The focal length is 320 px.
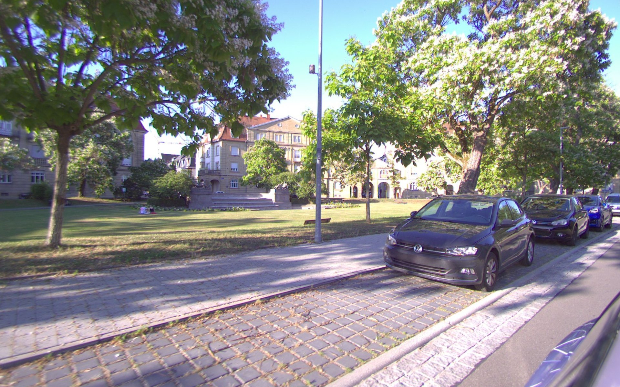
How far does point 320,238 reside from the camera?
8.60 m

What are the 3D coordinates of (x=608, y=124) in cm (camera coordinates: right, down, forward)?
(3233, -676, 3418)

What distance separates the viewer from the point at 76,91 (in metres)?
5.74

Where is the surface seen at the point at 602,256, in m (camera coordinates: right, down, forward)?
(7.08, 1.53, 7.65)

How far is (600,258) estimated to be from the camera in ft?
24.0

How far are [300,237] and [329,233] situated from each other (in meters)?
1.17

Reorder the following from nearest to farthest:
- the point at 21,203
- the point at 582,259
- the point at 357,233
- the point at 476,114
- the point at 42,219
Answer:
the point at 582,259, the point at 357,233, the point at 476,114, the point at 42,219, the point at 21,203

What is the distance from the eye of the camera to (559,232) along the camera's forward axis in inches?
359

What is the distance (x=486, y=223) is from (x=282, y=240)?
15.1 feet

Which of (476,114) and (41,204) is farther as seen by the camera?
(41,204)

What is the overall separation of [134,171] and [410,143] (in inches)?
2097

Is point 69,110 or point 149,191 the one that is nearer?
point 69,110

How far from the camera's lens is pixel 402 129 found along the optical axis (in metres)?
10.9

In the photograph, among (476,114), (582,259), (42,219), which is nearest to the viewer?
(582,259)

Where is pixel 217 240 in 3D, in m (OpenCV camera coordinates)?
(-2.07, 1.15, 7.53)

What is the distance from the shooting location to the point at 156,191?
41.6 meters

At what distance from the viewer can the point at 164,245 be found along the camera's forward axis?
6.81 metres

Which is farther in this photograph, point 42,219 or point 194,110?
point 42,219

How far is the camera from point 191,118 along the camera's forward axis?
6242 millimetres

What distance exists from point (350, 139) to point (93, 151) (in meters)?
43.4

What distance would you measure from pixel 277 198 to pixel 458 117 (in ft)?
124

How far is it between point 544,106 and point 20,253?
71.8ft

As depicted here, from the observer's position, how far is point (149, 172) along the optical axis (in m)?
55.0
